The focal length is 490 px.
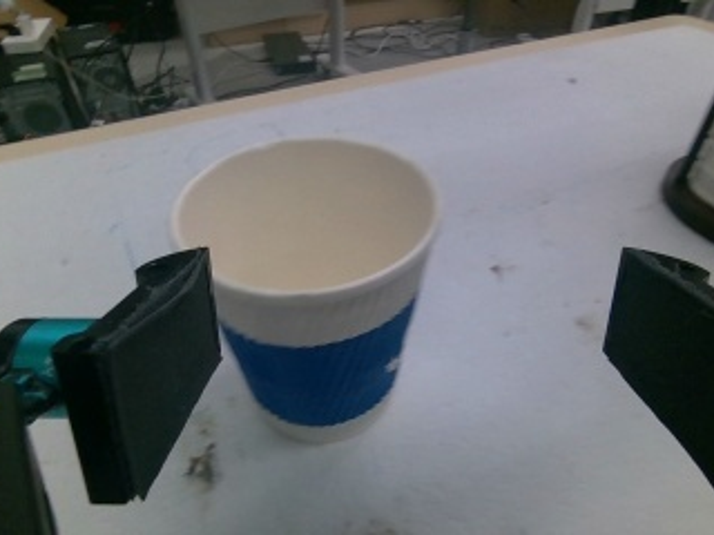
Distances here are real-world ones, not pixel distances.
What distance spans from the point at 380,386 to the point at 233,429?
0.06 meters

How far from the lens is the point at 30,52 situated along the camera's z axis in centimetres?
133.5

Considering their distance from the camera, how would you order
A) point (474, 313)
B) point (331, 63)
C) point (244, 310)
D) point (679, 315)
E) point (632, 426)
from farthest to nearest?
point (331, 63), point (474, 313), point (632, 426), point (244, 310), point (679, 315)

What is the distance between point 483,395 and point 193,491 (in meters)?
0.12

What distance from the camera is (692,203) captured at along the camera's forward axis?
0.914ft

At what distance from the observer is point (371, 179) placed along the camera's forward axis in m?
0.17

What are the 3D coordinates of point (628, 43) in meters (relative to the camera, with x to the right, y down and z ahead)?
(0.301, -0.249, 0.526)

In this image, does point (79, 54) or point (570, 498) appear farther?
point (79, 54)

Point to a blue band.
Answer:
(315, 380)

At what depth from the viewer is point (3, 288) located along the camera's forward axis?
0.827 ft

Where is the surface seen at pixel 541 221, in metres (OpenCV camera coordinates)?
(0.110, -0.027, 0.287)

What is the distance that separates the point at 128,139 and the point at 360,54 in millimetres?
2126

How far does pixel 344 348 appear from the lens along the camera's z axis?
0.14 m

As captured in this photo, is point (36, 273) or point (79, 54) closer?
point (36, 273)

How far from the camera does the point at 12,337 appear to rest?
0.249 feet

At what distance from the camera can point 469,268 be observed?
0.847ft

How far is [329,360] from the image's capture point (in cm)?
14.1

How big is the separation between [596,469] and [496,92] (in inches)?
13.49
